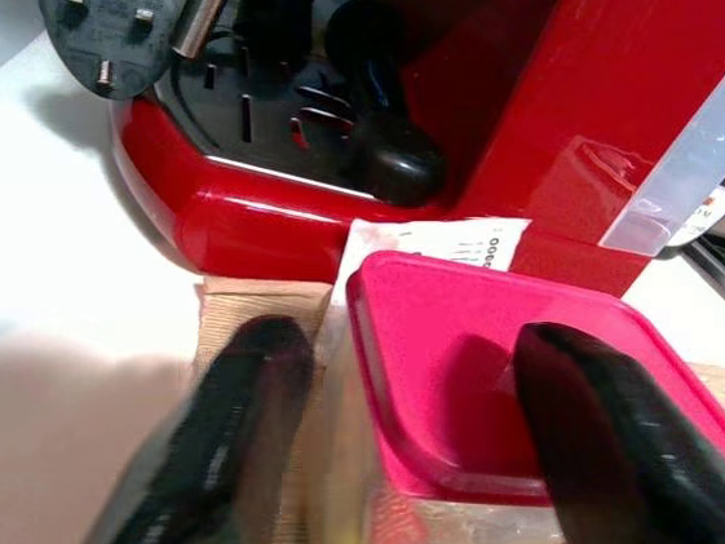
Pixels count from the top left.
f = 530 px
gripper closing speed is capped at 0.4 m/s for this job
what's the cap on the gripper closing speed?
it's capped at 0.4 m/s.
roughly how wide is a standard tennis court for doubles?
a doubles tennis court is about 11 metres wide.
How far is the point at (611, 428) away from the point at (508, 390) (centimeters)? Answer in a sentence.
That's roughly 4.2 centimetres.
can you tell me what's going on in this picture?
two dark gripper fingers are reaching around something with a bright pink top, in front of a shiny red machine with a black slotted tray and a black plug resting on it.
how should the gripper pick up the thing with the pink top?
grip it gently from both sides and keep it level as you lift, in case the top is loose.
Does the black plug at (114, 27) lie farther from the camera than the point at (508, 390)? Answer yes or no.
Yes
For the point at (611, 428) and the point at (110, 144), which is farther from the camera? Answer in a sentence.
The point at (110, 144), it's more distant.
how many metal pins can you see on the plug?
you can see three metal pins.
